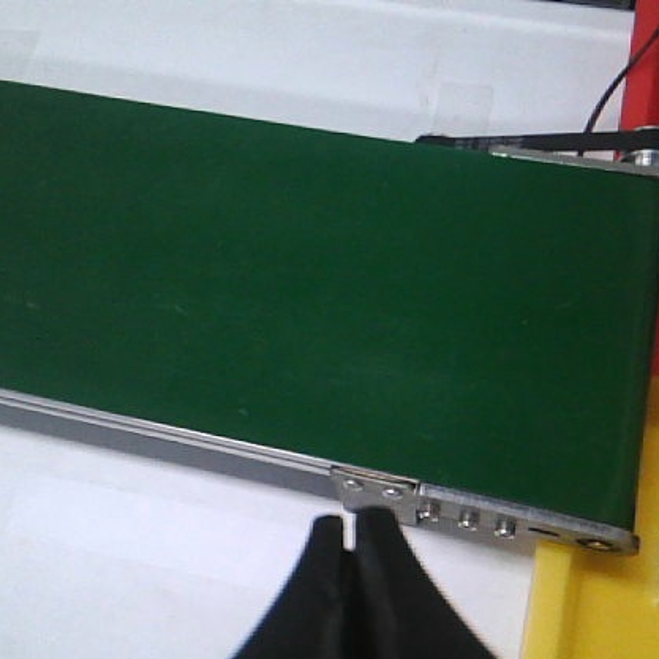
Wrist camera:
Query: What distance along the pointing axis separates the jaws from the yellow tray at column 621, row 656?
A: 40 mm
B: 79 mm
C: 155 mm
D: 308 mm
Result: C
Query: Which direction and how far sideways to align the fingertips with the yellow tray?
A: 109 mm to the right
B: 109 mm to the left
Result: A
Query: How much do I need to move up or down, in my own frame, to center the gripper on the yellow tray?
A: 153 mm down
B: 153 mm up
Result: A
